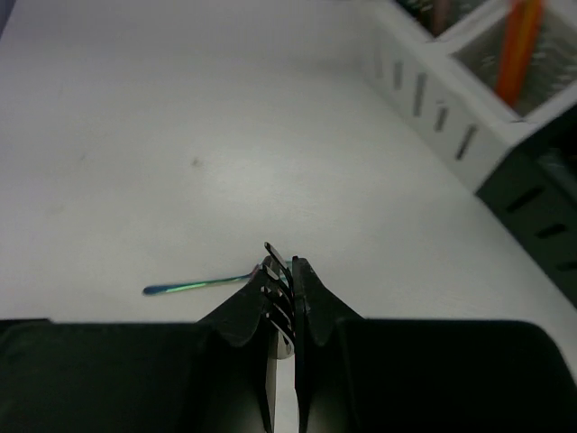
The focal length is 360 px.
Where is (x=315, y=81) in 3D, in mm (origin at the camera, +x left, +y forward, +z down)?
(-38, 446, -168)

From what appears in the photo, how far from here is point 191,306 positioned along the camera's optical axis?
42.3cm

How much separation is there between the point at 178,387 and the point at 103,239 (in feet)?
1.64

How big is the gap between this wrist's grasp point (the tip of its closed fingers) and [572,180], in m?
0.21

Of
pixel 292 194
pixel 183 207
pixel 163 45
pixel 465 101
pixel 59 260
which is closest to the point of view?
pixel 465 101

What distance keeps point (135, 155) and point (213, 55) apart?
0.18m

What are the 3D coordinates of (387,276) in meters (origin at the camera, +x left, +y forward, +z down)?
(-0.107, 0.373, 0.064)

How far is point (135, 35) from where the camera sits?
549 mm

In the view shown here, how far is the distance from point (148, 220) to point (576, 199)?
44.1 centimetres

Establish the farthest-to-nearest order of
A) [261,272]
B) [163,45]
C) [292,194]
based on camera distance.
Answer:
[163,45]
[292,194]
[261,272]

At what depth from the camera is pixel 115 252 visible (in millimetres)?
469

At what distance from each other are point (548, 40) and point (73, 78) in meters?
0.62

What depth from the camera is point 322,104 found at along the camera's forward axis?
0.44 meters

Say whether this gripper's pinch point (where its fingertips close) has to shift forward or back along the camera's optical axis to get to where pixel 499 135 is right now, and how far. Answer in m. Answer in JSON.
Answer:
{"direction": "forward", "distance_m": 0.105}

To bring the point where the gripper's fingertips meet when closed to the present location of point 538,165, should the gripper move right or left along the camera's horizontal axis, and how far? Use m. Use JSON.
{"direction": "right", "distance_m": 0.174}

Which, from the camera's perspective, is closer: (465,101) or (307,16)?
(465,101)

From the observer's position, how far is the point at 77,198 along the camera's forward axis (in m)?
0.51

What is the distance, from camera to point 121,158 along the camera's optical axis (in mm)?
502

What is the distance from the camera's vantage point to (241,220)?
431 mm

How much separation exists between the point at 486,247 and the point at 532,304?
65mm

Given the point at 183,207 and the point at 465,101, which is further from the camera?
the point at 183,207

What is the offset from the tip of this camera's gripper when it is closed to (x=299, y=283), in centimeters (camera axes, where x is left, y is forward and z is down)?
(-0.4, -3.6, 0.1)

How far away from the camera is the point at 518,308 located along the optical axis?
1.097 feet

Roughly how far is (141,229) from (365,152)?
0.30 metres

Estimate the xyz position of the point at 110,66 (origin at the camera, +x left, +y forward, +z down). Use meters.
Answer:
(0.273, 0.549, -0.232)

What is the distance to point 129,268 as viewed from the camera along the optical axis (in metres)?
0.46

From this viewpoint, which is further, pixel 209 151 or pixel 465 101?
pixel 209 151
